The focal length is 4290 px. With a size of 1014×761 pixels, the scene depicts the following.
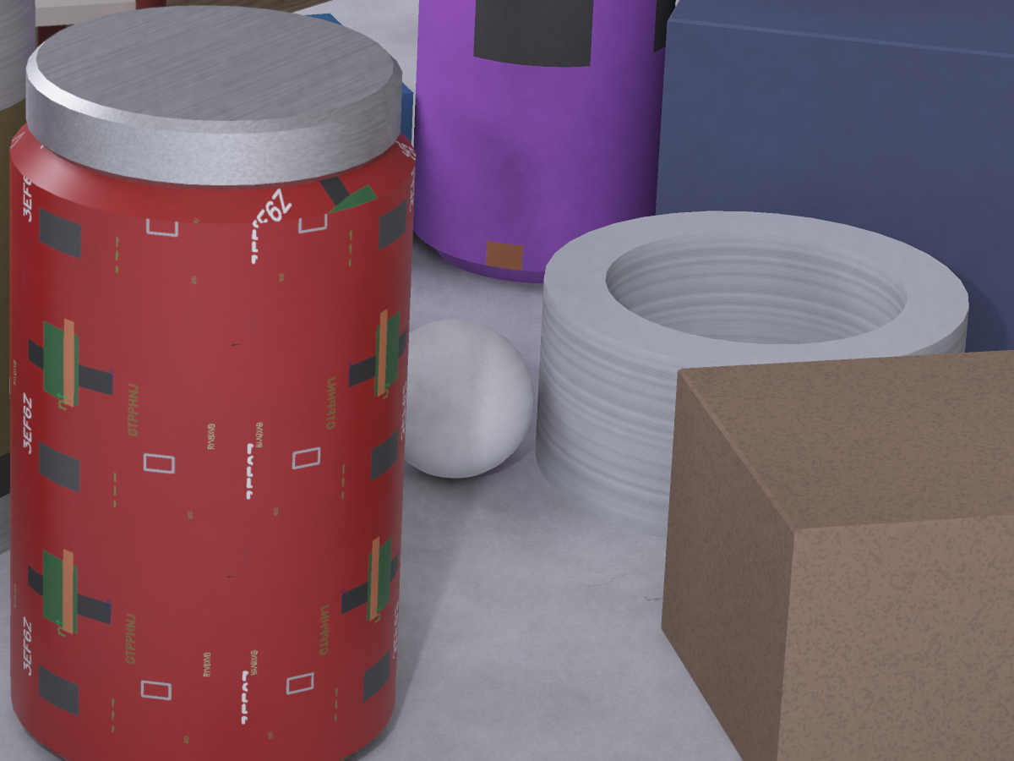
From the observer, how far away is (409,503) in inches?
41.91

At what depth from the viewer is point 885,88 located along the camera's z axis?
3.686ft

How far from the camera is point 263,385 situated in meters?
0.880

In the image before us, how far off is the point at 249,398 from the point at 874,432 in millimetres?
151

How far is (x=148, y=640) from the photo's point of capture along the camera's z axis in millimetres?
901

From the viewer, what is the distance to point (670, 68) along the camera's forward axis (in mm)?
1134

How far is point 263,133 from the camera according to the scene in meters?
0.862

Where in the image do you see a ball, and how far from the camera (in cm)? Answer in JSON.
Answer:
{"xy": [464, 398], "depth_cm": 105.6}

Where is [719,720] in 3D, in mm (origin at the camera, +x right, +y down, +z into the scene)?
(48, 76, 961)

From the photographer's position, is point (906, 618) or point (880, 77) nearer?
point (906, 618)

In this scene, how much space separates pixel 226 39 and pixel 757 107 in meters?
0.257

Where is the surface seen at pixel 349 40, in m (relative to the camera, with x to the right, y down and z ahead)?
(-0.033, -0.072, 0.911)

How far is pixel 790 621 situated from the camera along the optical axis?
0.908 meters

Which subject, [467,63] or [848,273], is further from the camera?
[467,63]

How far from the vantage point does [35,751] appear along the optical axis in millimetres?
937

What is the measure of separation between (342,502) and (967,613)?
13.6cm

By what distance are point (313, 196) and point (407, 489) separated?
0.693 feet

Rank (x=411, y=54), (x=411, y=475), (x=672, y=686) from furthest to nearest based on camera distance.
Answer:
(x=411, y=54)
(x=411, y=475)
(x=672, y=686)
